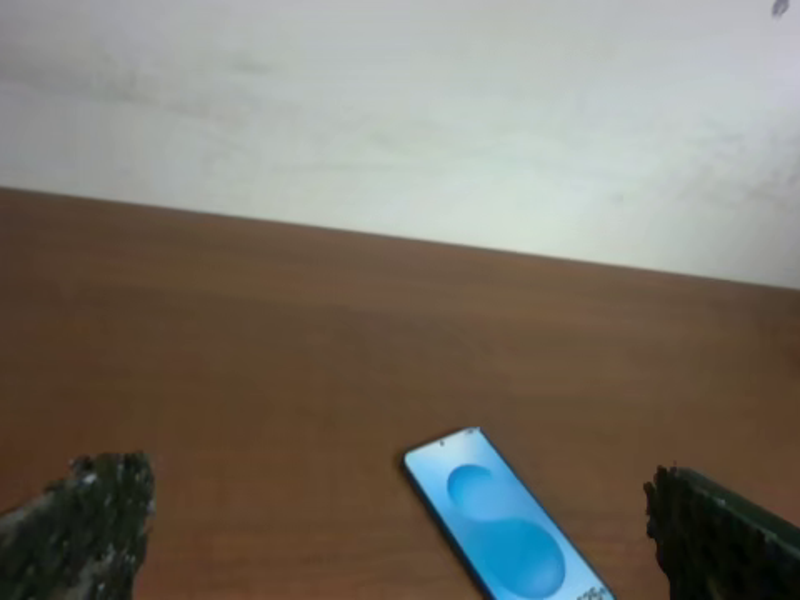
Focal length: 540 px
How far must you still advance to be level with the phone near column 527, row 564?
About 0.172 m, forward only.
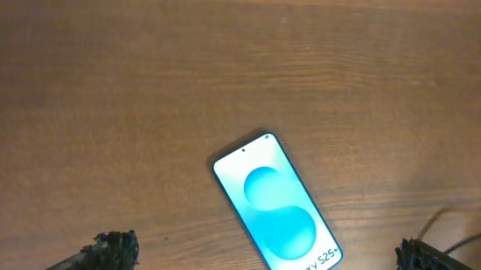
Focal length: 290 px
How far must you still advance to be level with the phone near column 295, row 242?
About 0.150 m, forward only.
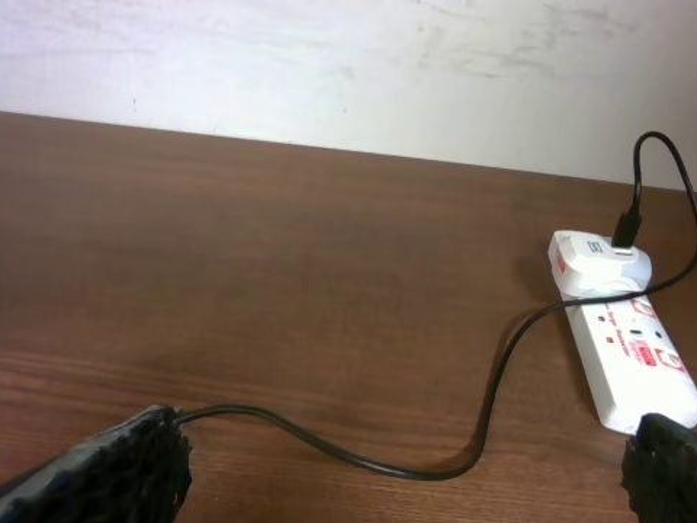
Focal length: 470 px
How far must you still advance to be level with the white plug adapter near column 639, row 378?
About 0.172 m, forward only.
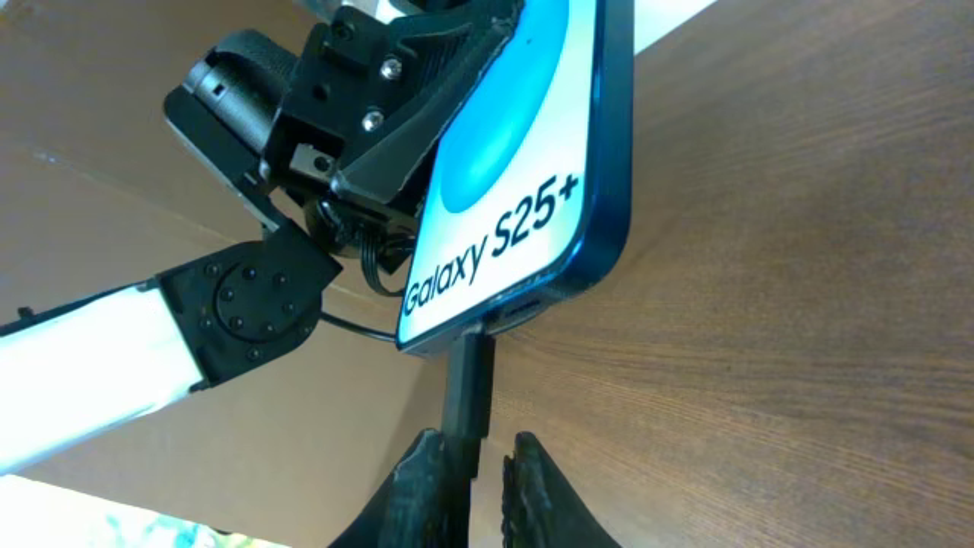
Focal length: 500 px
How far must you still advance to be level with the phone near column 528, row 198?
About 0.010 m, forward only.
